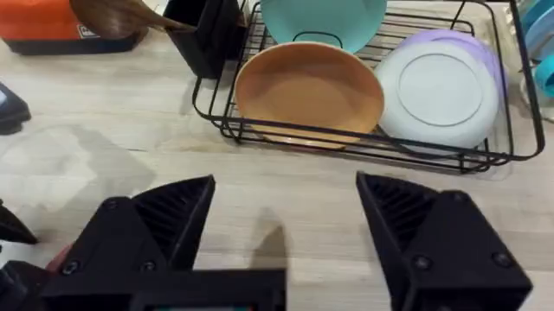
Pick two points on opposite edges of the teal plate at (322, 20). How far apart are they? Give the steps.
Physical span ≈ 17.0 cm
Edges: (265, 26), (380, 26)
Span in the image = 380 - 265 = 115 px
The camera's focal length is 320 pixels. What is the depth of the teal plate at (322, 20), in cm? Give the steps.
Depth = focal length × physical span / span in the image = 320 × 17.0 / 115 = 47.3 cm
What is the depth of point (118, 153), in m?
0.462
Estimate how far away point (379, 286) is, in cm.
37.9
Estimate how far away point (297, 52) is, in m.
0.332
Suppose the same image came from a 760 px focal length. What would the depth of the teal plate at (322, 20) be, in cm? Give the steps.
Depth = focal length × physical span / span in the image = 760 × 17.0 / 115 = 112.3 cm
